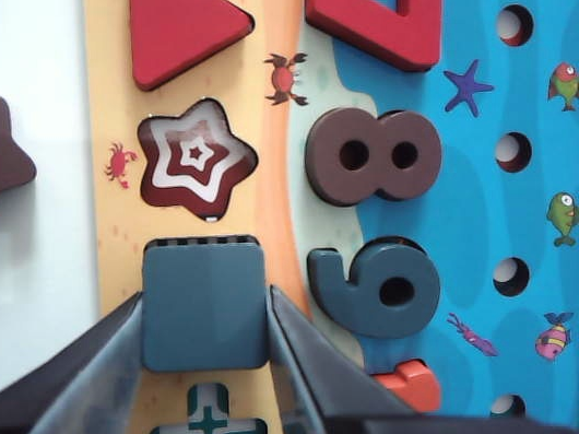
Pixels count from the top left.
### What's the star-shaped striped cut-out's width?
~3.3 cm.

